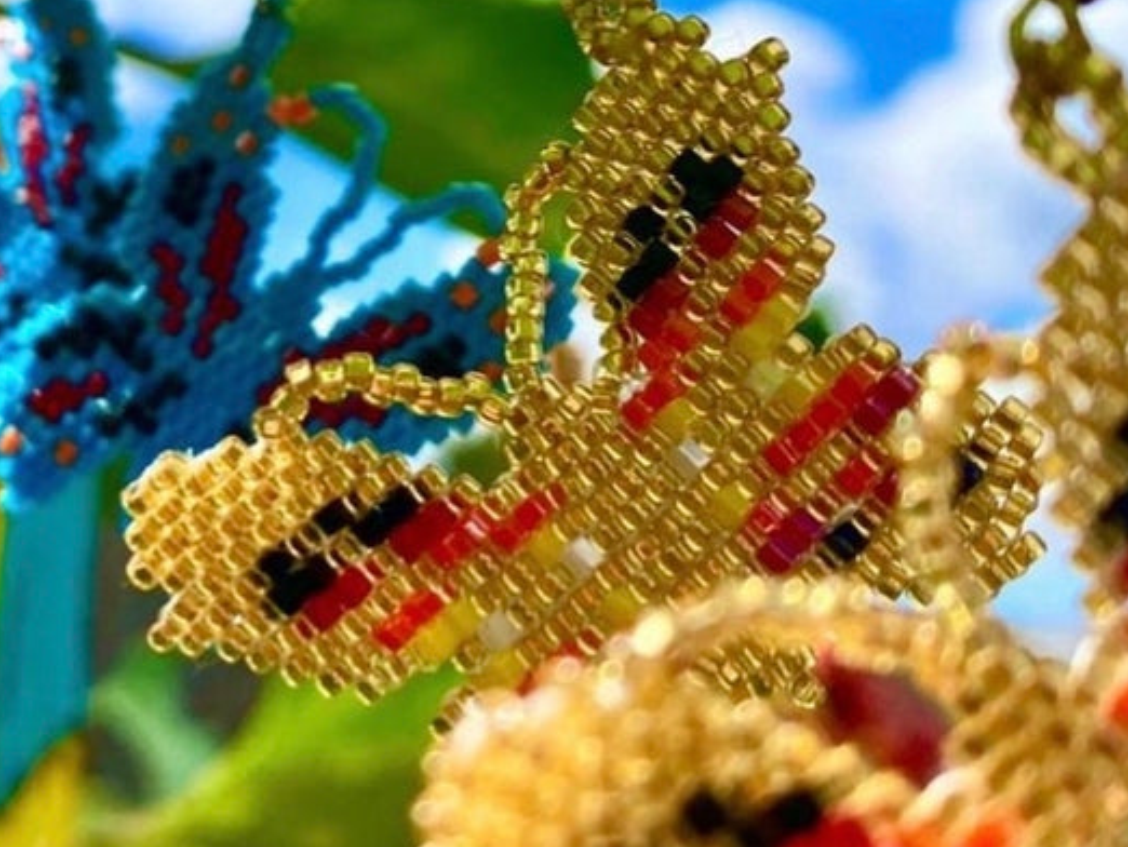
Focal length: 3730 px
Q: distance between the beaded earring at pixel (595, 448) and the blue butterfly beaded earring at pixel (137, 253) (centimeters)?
Best guess: 4.5 cm.

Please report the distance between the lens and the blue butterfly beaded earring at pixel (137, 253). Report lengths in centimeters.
Close to 21.4 cm.

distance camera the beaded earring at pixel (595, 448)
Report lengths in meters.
It's about 0.176 m away.

